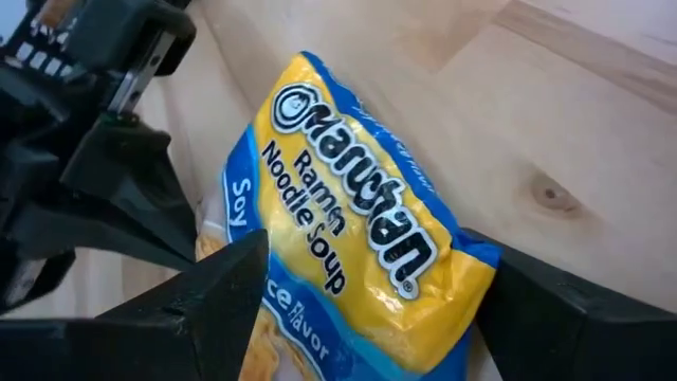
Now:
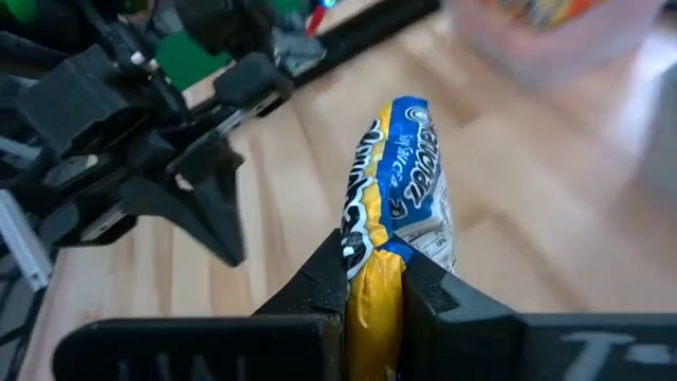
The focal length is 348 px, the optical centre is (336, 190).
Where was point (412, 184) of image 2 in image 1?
moved
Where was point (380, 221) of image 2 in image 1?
moved
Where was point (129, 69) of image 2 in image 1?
moved
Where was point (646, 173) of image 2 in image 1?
out of view
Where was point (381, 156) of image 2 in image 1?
moved
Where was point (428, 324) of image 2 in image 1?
on the gripper
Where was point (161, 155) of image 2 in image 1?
moved
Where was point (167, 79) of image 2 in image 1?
moved
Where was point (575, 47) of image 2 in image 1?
out of view
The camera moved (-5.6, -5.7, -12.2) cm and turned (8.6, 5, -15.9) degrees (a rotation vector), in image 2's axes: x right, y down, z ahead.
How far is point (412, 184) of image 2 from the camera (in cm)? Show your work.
In image 1: it moved, so can't triangulate
Estimated depth ≈ 11.0 cm
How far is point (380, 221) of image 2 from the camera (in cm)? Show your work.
In image 1: it moved, so can't triangulate
Estimated depth ≈ 9.4 cm
